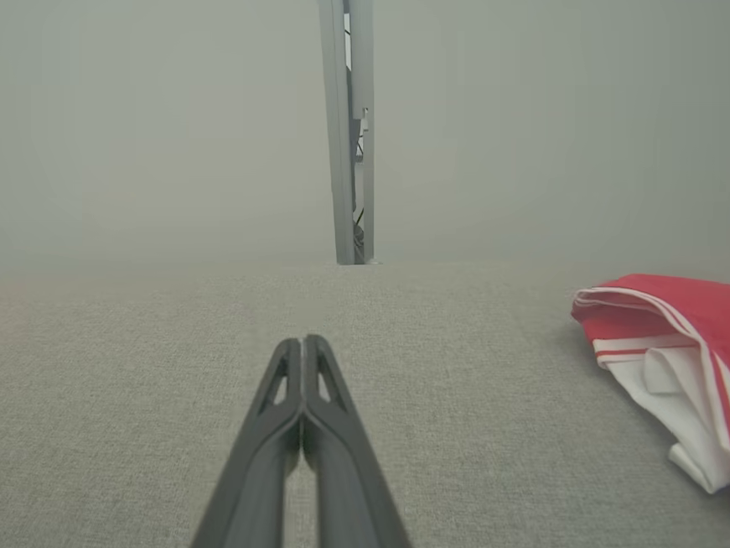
Prompt: I'm trying to figure out if the point at (307, 80) or the point at (264, 281) is closer to the camera. Which?
Response: the point at (264, 281)

Prompt: Is the point at (311, 7) or is the point at (49, 508) the farther one from the camera?
Response: the point at (311, 7)

Prompt: How far away does the point at (643, 13) sit from the point where this was shot?
Response: 62.3 centimetres

